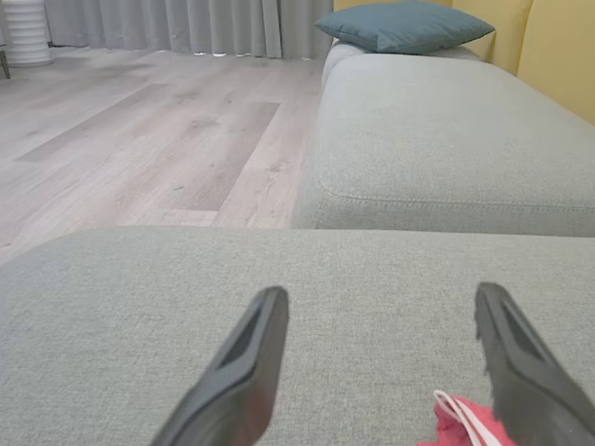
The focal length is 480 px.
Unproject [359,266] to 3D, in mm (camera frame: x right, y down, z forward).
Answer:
(49, 34, 372)

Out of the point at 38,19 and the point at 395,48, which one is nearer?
the point at 395,48

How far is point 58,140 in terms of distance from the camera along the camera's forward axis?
6.146 ft

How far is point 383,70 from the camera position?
1224 millimetres

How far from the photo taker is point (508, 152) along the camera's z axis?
0.655m

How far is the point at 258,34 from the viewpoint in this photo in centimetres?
365.8

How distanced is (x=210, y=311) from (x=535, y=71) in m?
1.335

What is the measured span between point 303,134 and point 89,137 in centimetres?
78.3

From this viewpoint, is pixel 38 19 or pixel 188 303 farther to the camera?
pixel 38 19

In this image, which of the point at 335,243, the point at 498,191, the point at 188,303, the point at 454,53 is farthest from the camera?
the point at 454,53

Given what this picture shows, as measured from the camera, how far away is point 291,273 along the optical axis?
36.6 cm

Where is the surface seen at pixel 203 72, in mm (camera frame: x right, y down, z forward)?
(-551, -903, 3065)

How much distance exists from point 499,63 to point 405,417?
168.0cm

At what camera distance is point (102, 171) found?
62.81 inches

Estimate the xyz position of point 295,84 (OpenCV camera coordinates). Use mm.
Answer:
(0, -796, 2838)

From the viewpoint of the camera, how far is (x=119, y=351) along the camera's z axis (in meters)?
0.297

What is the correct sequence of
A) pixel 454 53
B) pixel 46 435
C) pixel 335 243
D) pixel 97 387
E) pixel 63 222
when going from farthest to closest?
pixel 454 53, pixel 63 222, pixel 335 243, pixel 97 387, pixel 46 435

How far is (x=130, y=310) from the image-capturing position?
33.7 cm

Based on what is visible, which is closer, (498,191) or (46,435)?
(46,435)

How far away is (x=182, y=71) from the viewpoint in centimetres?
310.0

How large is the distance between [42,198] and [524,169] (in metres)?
1.279

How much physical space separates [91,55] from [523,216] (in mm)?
3579

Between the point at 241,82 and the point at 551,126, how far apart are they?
7.456 feet
